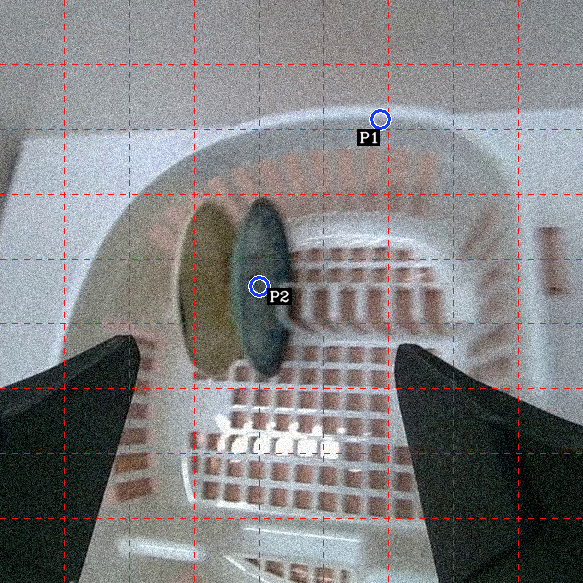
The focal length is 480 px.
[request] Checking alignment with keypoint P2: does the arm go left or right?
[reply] Left
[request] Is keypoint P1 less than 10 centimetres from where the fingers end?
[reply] No
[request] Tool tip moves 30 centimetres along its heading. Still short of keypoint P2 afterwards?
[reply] No
